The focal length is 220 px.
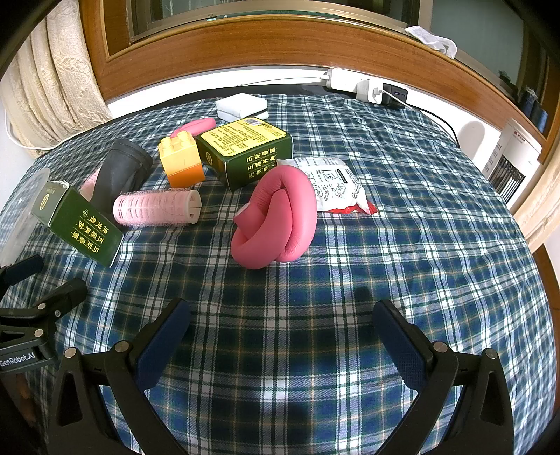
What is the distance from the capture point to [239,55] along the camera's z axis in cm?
29.3

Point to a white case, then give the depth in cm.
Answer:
(242, 104), 22.9 cm

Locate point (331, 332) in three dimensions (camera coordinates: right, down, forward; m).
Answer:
(0.027, 0.051, 0.105)

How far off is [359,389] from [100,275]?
189mm

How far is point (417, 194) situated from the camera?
171 millimetres

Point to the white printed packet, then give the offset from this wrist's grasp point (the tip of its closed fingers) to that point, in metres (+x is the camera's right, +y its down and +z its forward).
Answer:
[333,185], offset (0.033, -0.071, 0.007)

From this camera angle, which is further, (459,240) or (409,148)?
(409,148)

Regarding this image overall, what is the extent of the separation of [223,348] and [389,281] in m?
0.105

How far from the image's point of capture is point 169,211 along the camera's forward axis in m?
0.130

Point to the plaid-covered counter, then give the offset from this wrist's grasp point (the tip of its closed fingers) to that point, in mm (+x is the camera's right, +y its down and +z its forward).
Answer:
(350, 280), offset (41, -11, -6)

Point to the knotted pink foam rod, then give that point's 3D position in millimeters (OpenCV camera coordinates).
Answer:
[276,217], at (-2, -10, 114)

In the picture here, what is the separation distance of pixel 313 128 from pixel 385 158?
3.71 inches

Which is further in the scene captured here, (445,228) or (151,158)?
(151,158)

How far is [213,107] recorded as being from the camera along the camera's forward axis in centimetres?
29.9

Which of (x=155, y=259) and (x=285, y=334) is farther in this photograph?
(x=155, y=259)

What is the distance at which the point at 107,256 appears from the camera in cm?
12.0

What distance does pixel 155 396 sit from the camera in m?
0.078

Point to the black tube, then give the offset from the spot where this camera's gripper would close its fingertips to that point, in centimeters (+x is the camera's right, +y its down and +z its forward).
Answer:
(122,172), offset (-13.7, -9.3, 1.3)

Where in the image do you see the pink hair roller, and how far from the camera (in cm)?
(157,207), 12.9 cm

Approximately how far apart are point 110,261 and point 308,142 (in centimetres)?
22.1

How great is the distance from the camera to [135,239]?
13.8cm

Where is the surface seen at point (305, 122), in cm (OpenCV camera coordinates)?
(3.3, -14.9, 25.2)

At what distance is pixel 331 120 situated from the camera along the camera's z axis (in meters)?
0.258
